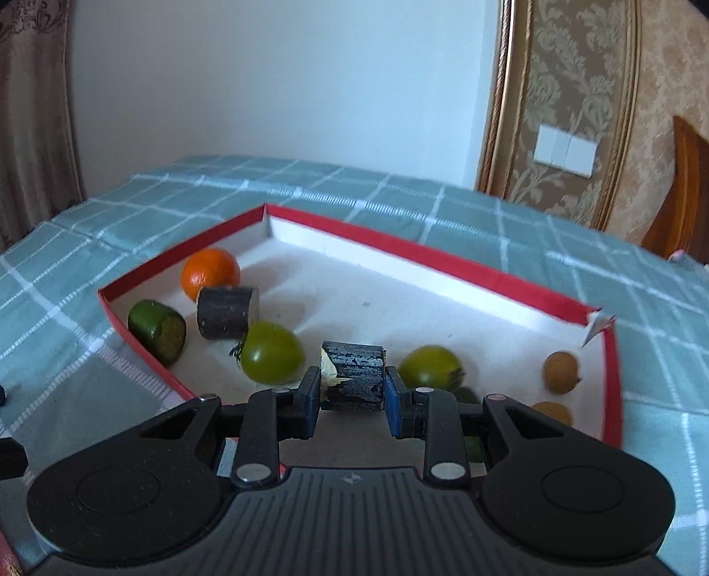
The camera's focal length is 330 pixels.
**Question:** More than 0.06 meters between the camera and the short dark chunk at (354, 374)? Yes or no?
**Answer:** yes

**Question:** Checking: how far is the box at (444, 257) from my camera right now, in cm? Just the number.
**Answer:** 24.2

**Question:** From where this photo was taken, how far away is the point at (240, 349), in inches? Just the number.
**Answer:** 6.5

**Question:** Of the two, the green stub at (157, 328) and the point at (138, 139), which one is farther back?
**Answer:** point at (138, 139)

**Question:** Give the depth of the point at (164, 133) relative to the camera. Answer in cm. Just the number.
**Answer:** 74.0

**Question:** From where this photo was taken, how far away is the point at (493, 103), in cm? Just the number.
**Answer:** 56.8

